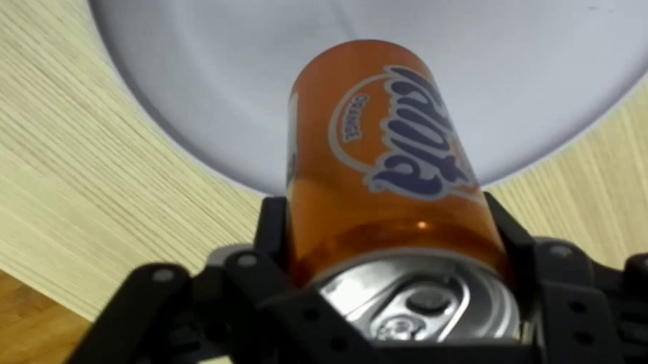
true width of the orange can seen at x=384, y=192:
5 centimeters
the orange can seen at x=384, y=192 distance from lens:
13 centimeters
